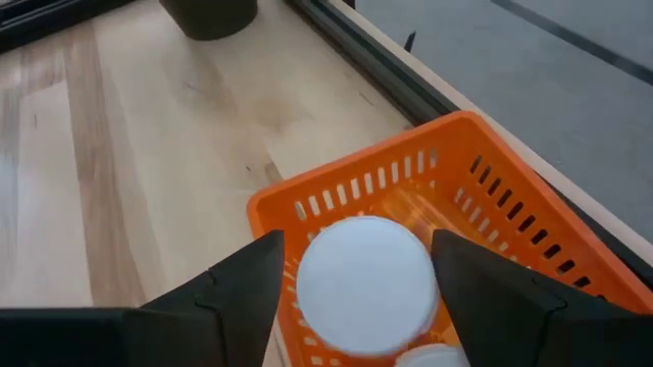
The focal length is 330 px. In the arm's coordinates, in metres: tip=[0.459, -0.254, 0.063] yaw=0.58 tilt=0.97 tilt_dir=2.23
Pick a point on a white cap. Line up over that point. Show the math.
White cap: pixel (365, 275)
Going straight down, the gripper lands at: (359, 242)
Error right in the picture: about 0.000 m
Error up in the picture: about -0.011 m
Picture right, in the arm's axes = (cos(yaw), sin(yaw)) = (cos(0.58), sin(0.58)) = (0.836, 0.548)
Picture up, in the arm's axes = (-sin(yaw), cos(yaw)) = (-0.548, 0.836)
Move = error right * picture right + error up * picture up = 0.000 * (0.836, 0.548) + (-0.011) * (-0.548, 0.836) = (0.006, -0.009) m
Target = tip + move = (0.459, -0.254) + (0.006, -0.009) = (0.465, -0.263) m
Distance to move = sqrt(0.006^2 + (-0.009)^2) = 0.011 m
Already lined up (within 0.02 m)? 0.011 < 0.02, so yes
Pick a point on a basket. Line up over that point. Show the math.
Basket: pixel (452, 154)
Going straight down, the gripper lands at: (359, 242)
Error right in the picture: about 0.047 m
Error up in the picture: about 0.057 m
Picture right, in the arm's axes = (cos(yaw), sin(yaw)) = (cos(0.58), sin(0.58)) = (0.836, 0.548)
Picture up, in the arm's axes = (-sin(yaw), cos(yaw)) = (-0.548, 0.836)
Move = error right * picture right + error up * picture up = 0.047 * (0.836, 0.548) + 0.057 * (-0.548, 0.836) = (0.008, 0.073) m
Target = tip + move = (0.459, -0.254) + (0.008, 0.073) = (0.467, -0.181) m
Distance to move = sqrt(0.008^2 + 0.073^2) = 0.073 m
Already lined up (within 0.02 m)? 0.073 >= 0.02, so no
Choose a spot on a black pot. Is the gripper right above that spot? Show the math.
Black pot: pixel (209, 19)
Going straight down, the gripper lands at: (359, 242)
Error right in the picture: about -0.125 m
Error up in the picture: about 0.248 m
Picture right, in the arm's axes = (cos(yaw), sin(yaw)) = (cos(0.58), sin(0.58)) = (0.836, 0.548)
Picture up, in the arm's axes = (-sin(yaw), cos(yaw)) = (-0.548, 0.836)
Move = error right * picture right + error up * picture up = -0.125 * (0.836, 0.548) + 0.248 * (-0.548, 0.836) = (-0.240, 0.139) m
Target = tip + move = (0.459, -0.254) + (-0.240, 0.139) = (0.219, -0.115) m
Distance to move = sqrt((-0.240)^2 + 0.139^2) = 0.277 m
Lined up (within 0.02 m)? 0.277 >= 0.02, so no
